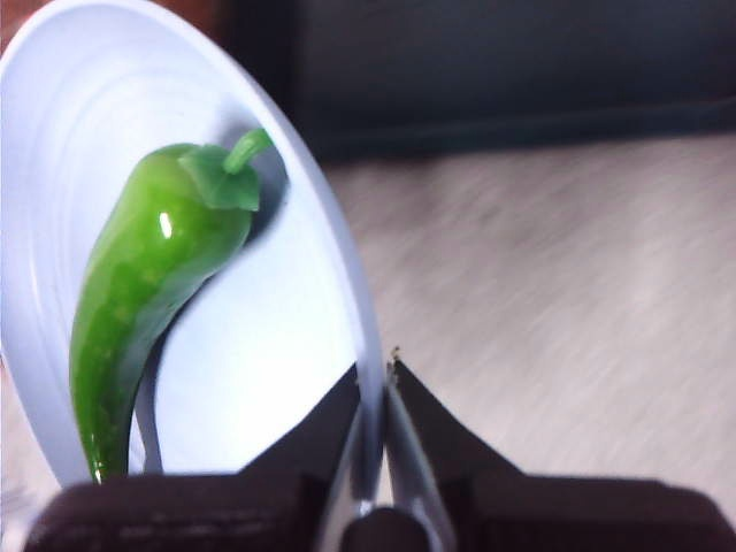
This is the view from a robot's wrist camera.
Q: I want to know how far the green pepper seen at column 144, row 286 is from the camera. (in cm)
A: About 16 cm
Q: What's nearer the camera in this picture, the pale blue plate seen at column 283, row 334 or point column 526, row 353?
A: The pale blue plate seen at column 283, row 334
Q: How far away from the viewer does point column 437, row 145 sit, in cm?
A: About 24 cm
